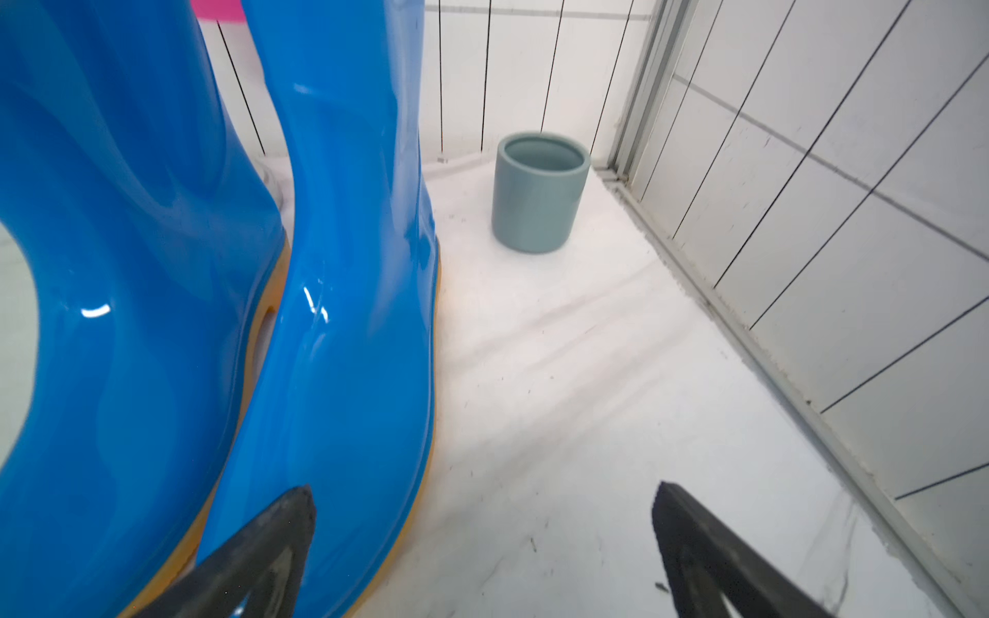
[request] State the gripper-frame displacement from the fingertips to the grey-blue cup.
[reply] 4.6 centimeters to the right / 4.5 centimeters up / 21.6 centimeters forward.
